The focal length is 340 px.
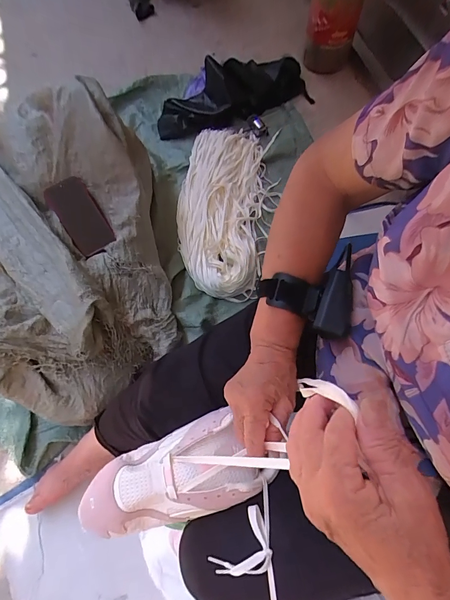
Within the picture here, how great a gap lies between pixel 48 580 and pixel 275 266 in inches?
29.77

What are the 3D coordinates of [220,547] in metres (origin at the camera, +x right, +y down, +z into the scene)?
(-0.005, 0.270, 0.368)

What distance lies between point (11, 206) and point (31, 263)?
0.135 m

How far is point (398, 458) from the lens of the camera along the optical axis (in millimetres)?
196

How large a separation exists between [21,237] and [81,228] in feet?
0.382

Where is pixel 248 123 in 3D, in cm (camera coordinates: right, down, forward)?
(7.6, -56.1, 107.3)

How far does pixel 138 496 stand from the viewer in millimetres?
359

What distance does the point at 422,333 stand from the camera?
9.60 inches

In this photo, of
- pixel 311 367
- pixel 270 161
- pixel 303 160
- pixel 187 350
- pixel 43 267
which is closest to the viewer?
pixel 303 160

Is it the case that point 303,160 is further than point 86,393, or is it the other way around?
point 86,393

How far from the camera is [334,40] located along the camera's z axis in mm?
980

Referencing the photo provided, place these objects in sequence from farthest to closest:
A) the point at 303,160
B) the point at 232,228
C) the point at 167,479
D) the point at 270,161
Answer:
the point at 270,161 → the point at 232,228 → the point at 167,479 → the point at 303,160

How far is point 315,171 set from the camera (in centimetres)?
32.2

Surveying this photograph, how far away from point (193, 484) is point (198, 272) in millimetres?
548

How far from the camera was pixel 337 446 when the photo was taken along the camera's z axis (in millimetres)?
204

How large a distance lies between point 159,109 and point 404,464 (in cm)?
124.9

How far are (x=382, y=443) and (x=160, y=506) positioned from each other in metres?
0.278

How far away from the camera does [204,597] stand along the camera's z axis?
36.7cm

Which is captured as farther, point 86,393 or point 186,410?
point 86,393

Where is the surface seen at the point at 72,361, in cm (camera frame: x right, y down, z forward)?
(-29.8, 12.0, 65.6)

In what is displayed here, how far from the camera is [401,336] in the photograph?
0.256 metres

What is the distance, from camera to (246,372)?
358mm

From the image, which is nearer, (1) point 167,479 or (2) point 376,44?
(1) point 167,479
